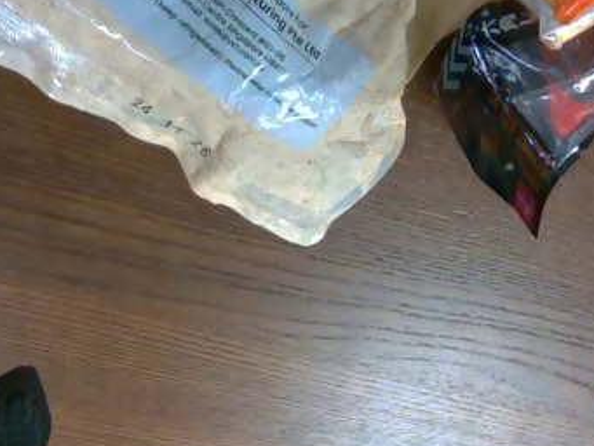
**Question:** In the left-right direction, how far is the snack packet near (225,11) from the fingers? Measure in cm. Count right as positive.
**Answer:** -2.4

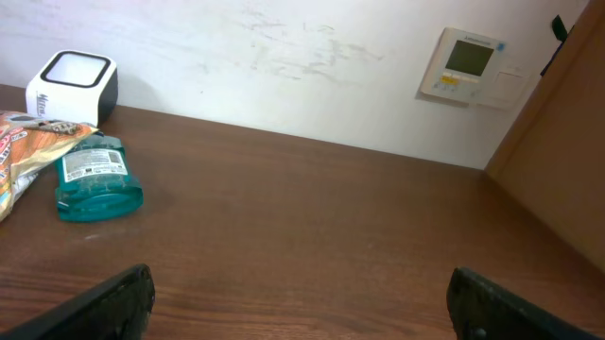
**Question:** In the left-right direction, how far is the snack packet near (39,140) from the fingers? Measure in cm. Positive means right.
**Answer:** -27.1

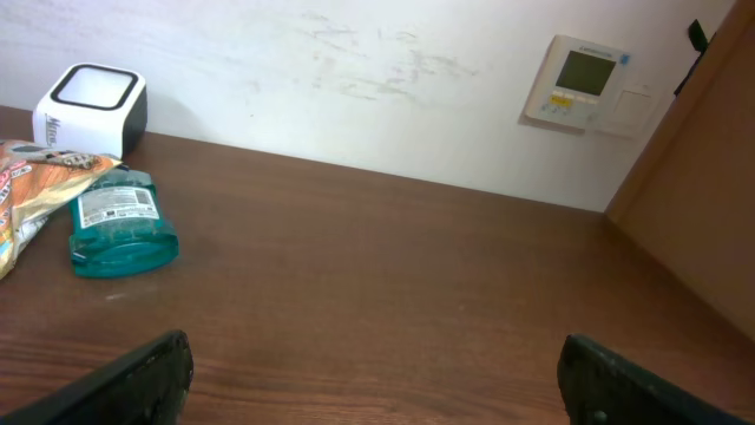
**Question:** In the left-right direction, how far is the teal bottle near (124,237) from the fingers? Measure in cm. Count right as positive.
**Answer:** -20.5

